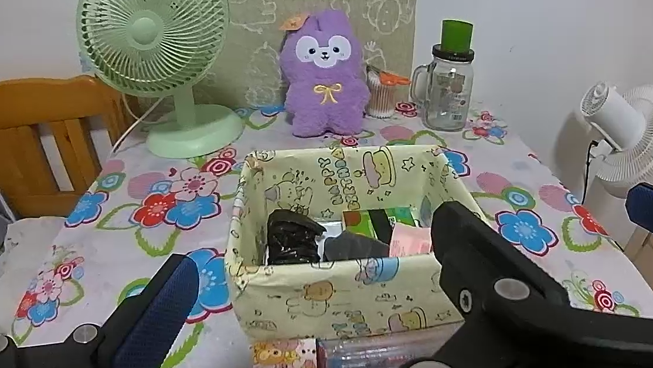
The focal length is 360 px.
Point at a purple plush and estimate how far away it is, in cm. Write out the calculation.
Location: (320, 58)
Endpoints: (286, 78), (362, 69)
Span in pixels = sqrt((362 - 286)^2 + (78 - 69)^2) = 77 px
Physical span ≈ 12.5 cm
Depth = focal length * physical span / span in pixels = 360 * 12.5 / 77 = 58.4 cm
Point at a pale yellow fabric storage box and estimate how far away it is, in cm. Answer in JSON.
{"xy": [372, 297], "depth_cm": 24.1}
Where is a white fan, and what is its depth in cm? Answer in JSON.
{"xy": [642, 127], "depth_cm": 61.2}
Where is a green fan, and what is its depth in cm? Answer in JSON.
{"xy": [154, 5], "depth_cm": 36.7}
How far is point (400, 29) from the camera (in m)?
0.657
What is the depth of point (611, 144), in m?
0.670
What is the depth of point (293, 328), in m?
0.248
